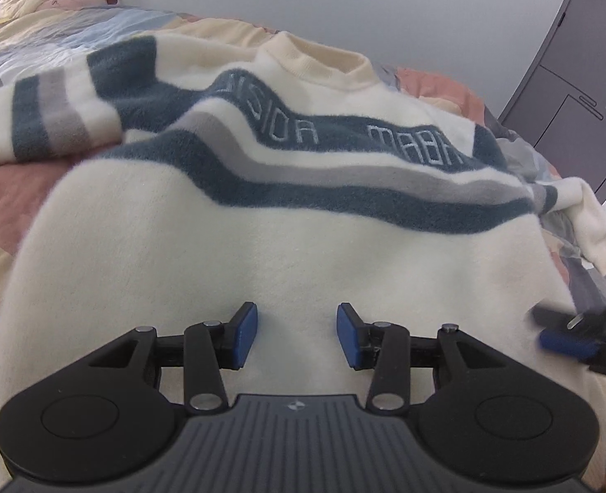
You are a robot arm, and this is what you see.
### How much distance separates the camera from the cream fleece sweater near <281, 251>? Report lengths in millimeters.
Depth: 182 millimeters.

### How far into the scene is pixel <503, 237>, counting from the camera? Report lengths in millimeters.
Approximately 240 millimeters.

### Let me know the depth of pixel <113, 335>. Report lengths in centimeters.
Close to 12 centimeters.

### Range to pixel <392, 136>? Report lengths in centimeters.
Pixel <392, 136> sits about 32 centimeters away.

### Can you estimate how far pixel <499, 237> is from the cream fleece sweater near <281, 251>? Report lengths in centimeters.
It comes to 20 centimeters.

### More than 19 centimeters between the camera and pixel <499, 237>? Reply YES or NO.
YES.

